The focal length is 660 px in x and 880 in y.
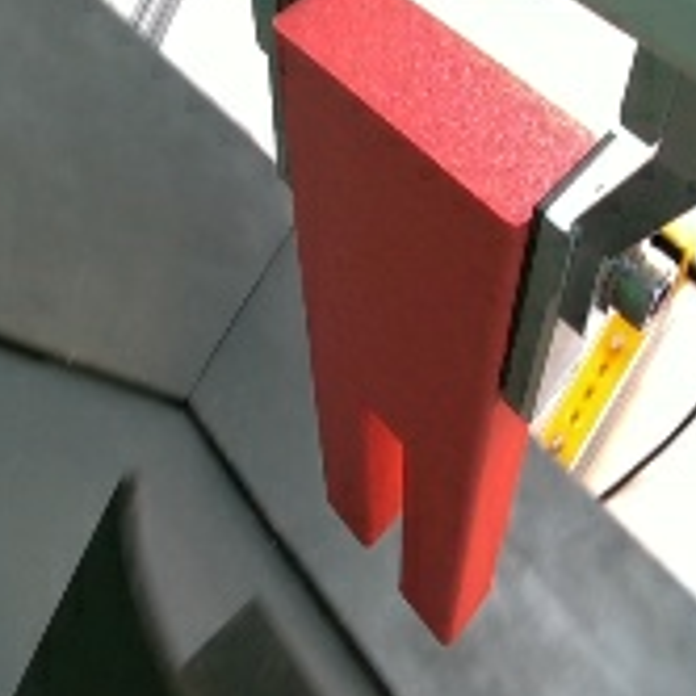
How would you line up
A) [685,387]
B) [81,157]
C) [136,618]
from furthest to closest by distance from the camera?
[685,387]
[81,157]
[136,618]

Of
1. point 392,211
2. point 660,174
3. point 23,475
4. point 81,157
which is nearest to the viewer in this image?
point 660,174

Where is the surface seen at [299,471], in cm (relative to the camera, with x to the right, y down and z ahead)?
(-3.5, 6.8, 48.2)

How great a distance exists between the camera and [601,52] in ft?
2.235

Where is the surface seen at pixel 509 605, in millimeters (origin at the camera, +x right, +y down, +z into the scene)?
(107, 128, 424)

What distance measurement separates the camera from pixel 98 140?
0.470 meters

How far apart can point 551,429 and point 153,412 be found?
0.331 meters

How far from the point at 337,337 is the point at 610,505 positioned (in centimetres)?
41.7

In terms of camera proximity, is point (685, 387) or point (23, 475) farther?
point (685, 387)

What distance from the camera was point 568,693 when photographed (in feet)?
1.282

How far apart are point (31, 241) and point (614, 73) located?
1.829 ft

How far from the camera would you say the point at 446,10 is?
0.781 m

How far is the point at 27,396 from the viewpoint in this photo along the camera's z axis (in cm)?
38.1

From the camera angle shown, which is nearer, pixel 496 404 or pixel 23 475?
pixel 496 404

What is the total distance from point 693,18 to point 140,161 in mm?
463

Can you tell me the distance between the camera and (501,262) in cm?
14.9

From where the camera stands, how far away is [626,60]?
668 millimetres

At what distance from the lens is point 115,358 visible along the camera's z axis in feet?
1.521

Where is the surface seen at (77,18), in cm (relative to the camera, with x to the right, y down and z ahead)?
(-18.6, -17.0, 46.6)

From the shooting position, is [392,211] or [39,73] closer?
[392,211]

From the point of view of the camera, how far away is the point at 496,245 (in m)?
0.148

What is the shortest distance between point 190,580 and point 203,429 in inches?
6.52

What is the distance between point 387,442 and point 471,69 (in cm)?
13.8
